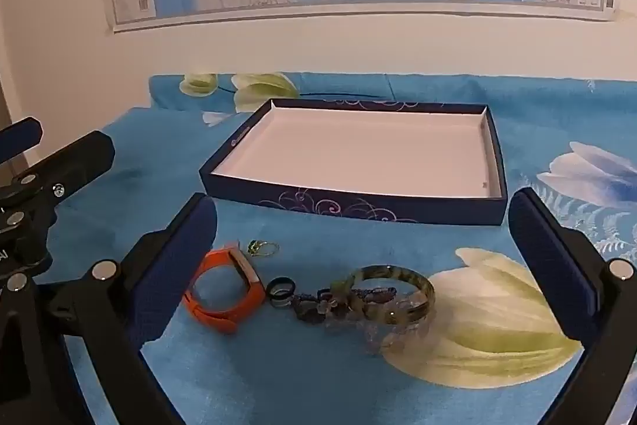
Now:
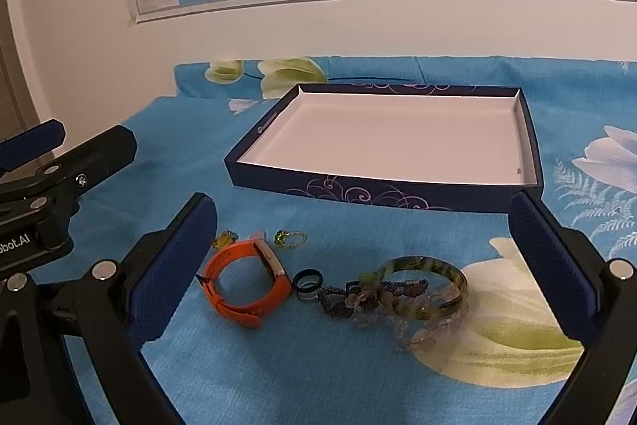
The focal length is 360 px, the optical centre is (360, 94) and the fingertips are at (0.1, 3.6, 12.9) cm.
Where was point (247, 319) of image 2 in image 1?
[223, 324]
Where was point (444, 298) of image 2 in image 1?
[411, 304]
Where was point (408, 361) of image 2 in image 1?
[379, 364]
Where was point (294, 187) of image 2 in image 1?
[266, 199]
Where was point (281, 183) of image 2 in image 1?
[254, 195]
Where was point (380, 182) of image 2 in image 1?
[350, 194]
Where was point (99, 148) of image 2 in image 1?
[76, 156]
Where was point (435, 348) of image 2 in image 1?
[404, 351]
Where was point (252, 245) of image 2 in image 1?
[227, 254]
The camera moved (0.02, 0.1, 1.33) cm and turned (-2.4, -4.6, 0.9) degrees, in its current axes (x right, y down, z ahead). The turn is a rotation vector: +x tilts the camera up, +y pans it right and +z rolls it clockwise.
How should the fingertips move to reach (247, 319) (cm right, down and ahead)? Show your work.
Same point in image 1: (223, 324)
Lens distortion: too large to triangulate
Depth ≈ 19.2 cm
Right of the camera ≈ -7.4 cm
Down from the camera ≈ 14.6 cm
Offset = (right, down, depth) − fingertips = (-7.4, 14.6, 19.2) − (0.1, 3.6, 12.9) = (-7.5, 11.0, 6.3) cm
Is that point where the fingertips would close? no
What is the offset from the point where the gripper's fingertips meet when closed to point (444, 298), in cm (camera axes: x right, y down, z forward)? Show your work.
Same point in image 1: (411, 304)
Lens distortion: too large to triangulate
Depth ≈ 20.7 cm
Right of the camera ≈ 5.6 cm
Down from the camera ≈ 13.5 cm
Offset = (right, down, depth) − fingertips = (5.6, 13.5, 20.7) − (0.1, 3.6, 12.9) = (5.5, 9.9, 7.8) cm
Is that point where the fingertips would close? no
